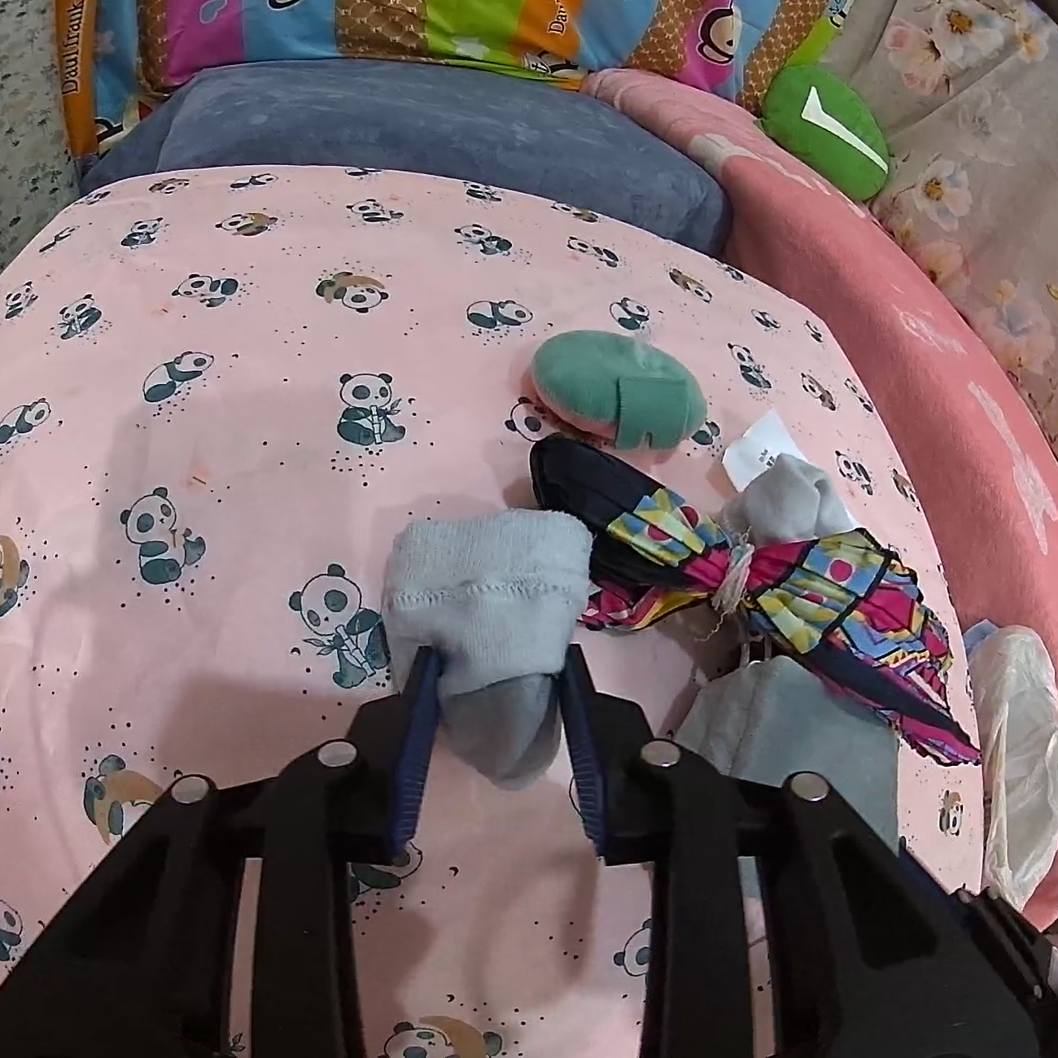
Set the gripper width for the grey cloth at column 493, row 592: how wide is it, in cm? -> 4.3 cm
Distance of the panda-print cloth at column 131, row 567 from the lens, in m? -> The panda-print cloth at column 131, row 567 sits about 0.131 m away.
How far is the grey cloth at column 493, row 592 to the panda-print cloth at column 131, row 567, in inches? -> It comes to 4.7 in.
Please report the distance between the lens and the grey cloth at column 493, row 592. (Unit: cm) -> Estimated at 11.0 cm.
